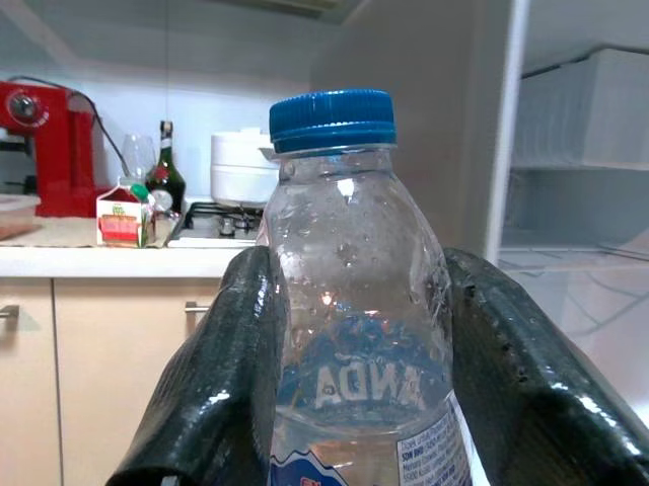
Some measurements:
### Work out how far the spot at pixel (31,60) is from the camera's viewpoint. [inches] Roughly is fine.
About 39 in.

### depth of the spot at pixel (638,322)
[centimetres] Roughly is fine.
I'd estimate 48 cm.

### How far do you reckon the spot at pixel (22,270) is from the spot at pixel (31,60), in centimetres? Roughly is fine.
Roughly 71 cm.

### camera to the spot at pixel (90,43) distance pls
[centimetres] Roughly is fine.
101 cm or so.

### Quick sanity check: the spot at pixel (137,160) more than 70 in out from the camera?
no

